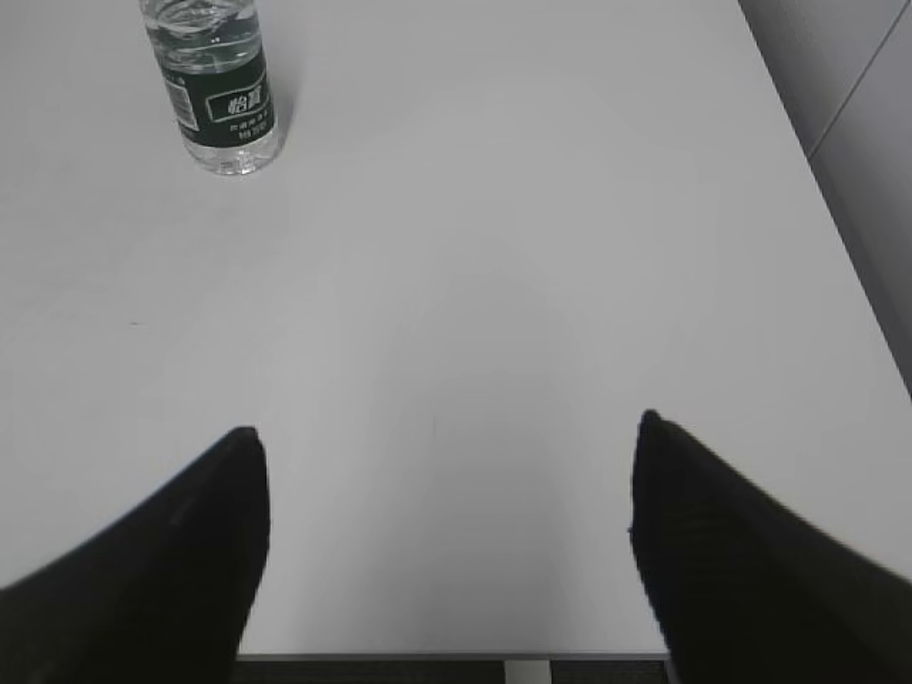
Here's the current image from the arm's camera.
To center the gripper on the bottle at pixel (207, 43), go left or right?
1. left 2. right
1.
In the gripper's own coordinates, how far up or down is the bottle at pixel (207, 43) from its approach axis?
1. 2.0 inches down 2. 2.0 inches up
2.
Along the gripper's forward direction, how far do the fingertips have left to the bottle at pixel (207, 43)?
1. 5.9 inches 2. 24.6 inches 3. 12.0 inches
3.
